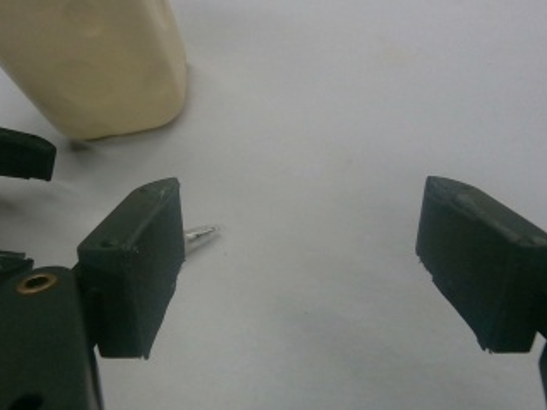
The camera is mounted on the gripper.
- Please tell me the depth of pixel (274, 342) as seen from the camera. Report lengths in inches. Just the number.
= 6.2
- Any idea how far pixel (351, 50) is from pixel (317, 103)? Report lengths in inches. Just the number.
= 2.2
- Is pixel (429, 306) or pixel (419, 31) the nearer one?
= pixel (429, 306)
- Could you estimate how far pixel (341, 279) is from the camera? Report lengths in inches. Just the number.
= 6.6
- Can you estimate how far pixel (419, 31) is from pixel (274, 342)? Report lengths in inches. Just the number.
= 9.0
